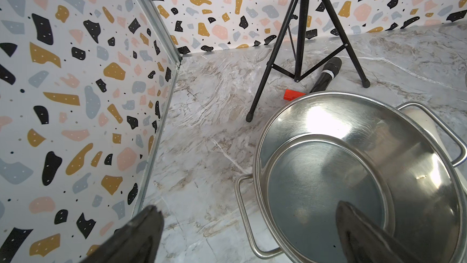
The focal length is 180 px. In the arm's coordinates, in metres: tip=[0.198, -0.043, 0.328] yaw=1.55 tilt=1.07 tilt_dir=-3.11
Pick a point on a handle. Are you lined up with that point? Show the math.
Handle: at (265, 255)
Spot straight below the gripper: (264, 234)
Gap right in the picture ≈ 0.003 m
Gap up in the picture ≈ -0.024 m
Picture right, in the arm's axes = (cos(yaw), sin(yaw)) = (cos(1.55), sin(1.55)) = (0.021, 1.000)
Picture up, in the arm's axes = (-sin(yaw), cos(yaw)) = (-1.000, 0.021)
Move = gap right · picture right + gap up · picture up = 0.003 · (0.021, 1.000) + (-0.024) · (-1.000, 0.021) = (0.024, 0.002) m
Goal = tip + move = (0.198, -0.043) + (0.024, 0.002) = (0.222, -0.041) m
Distance to move = √(0.024² + 0.002²) = 0.024 m
Lined up (within 0.02 m)? 0.024 ≥ 0.02, so no
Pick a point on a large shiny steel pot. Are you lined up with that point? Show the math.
Large shiny steel pot: at (341, 148)
Spot straight below the gripper: (264, 234)
Gap right in the picture ≈ 0.193 m
Gap up in the picture ≈ 0.160 m
Picture right, in the arm's axes = (cos(yaw), sin(yaw)) = (cos(1.55), sin(1.55)) = (0.021, 1.000)
Picture up, in the arm's axes = (-sin(yaw), cos(yaw)) = (-1.000, 0.021)
Move = gap right · picture right + gap up · picture up = 0.193 · (0.021, 1.000) + 0.160 · (-1.000, 0.021) = (-0.156, 0.196) m
Goal = tip + move = (0.198, -0.043) + (-0.156, 0.196) = (0.042, 0.153) m
Distance to move = √((-0.156)² + 0.196²) = 0.251 m
Lined up (within 0.02 m)? 0.251 ≥ 0.02, so no
